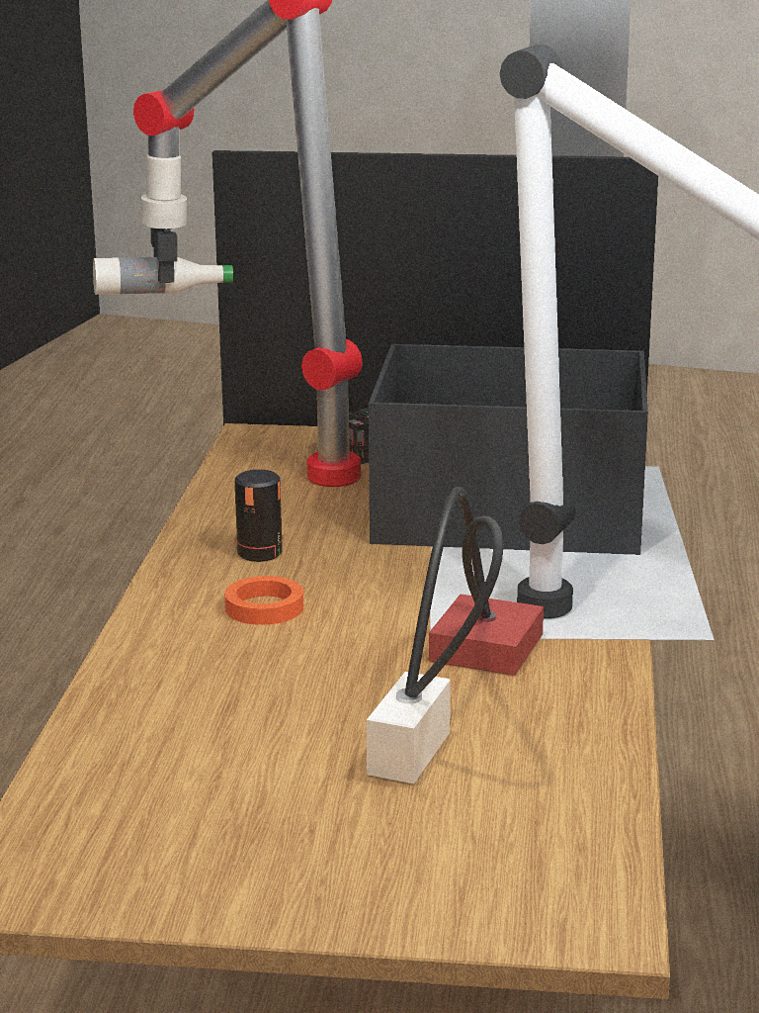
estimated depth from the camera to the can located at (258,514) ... 2.6 meters.
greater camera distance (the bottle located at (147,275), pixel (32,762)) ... The bottle located at (147,275).
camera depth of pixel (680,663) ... 3.9 meters.
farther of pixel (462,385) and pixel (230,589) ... Pixel (462,385).
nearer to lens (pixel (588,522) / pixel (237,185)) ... Pixel (588,522).
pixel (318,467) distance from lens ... 2.9 meters.
